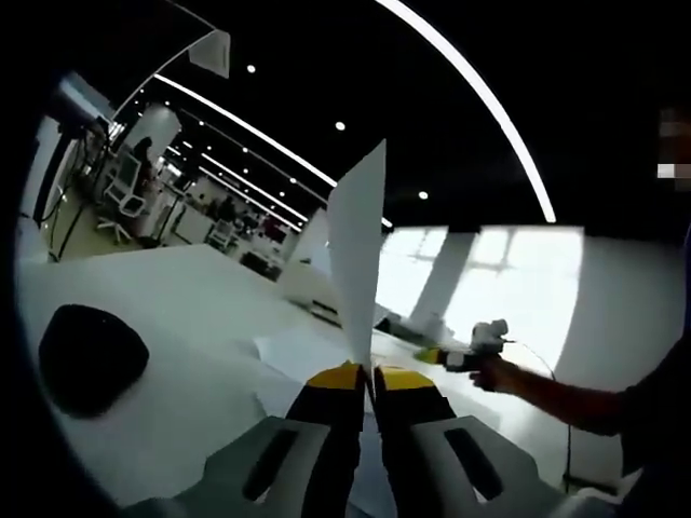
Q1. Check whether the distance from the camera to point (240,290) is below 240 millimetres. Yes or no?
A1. no

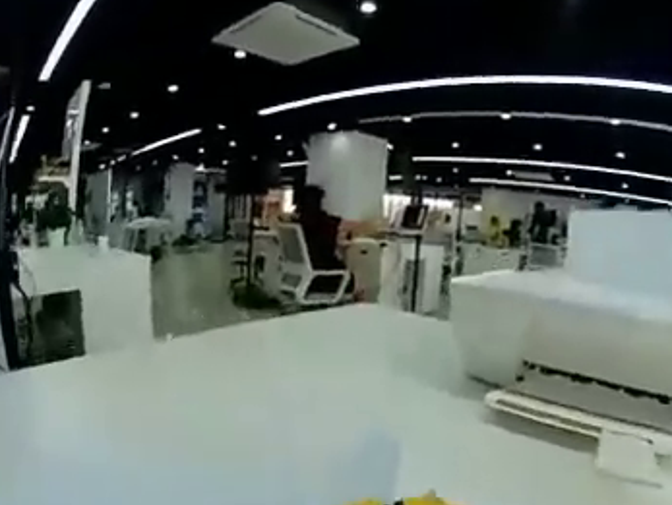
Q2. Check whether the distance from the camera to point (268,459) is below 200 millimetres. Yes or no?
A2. no

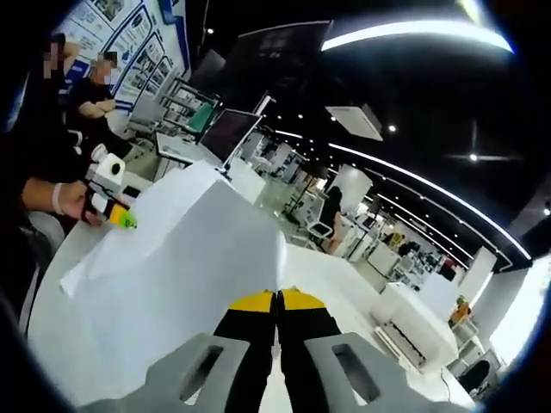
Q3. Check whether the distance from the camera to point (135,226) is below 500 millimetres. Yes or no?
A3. yes

